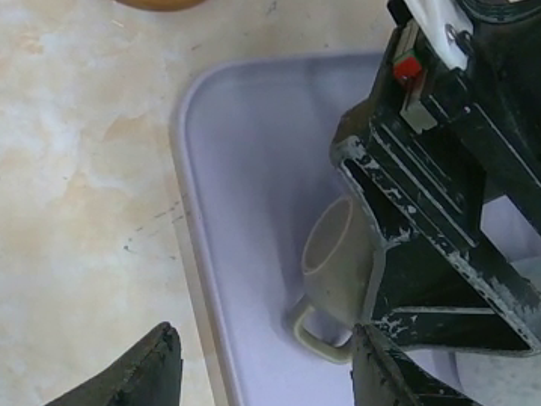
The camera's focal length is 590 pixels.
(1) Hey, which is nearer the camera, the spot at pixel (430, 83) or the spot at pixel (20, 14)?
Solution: The spot at pixel (430, 83)
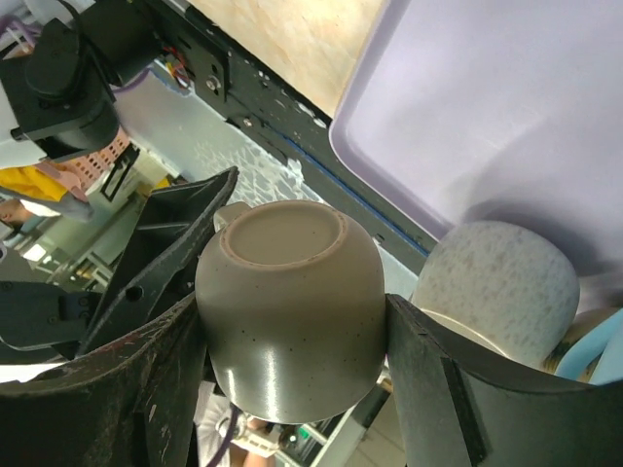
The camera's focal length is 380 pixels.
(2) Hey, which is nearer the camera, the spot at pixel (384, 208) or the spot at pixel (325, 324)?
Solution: The spot at pixel (325, 324)
